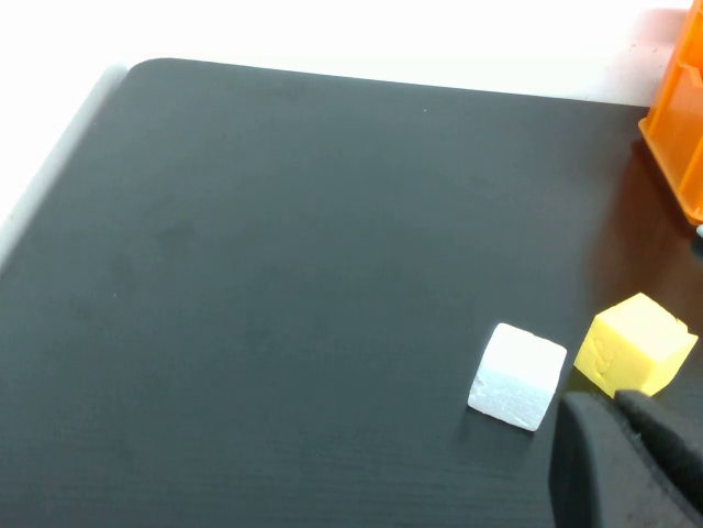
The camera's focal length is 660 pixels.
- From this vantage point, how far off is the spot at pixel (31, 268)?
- 0.356 m
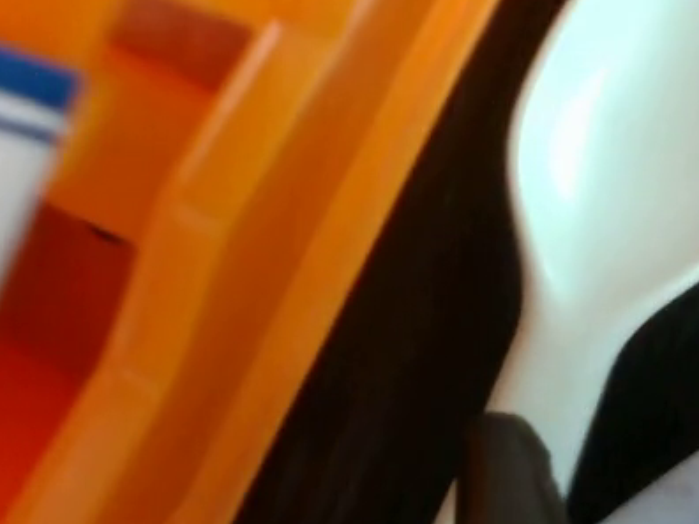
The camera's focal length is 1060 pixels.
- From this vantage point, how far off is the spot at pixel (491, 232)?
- 0.158 m
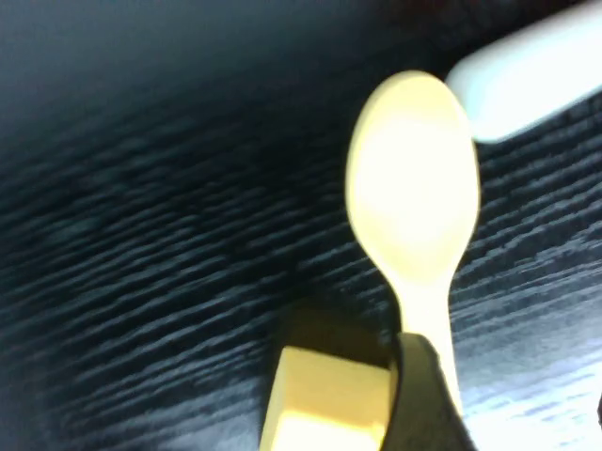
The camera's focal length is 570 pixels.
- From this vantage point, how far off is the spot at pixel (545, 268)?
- 0.166 m
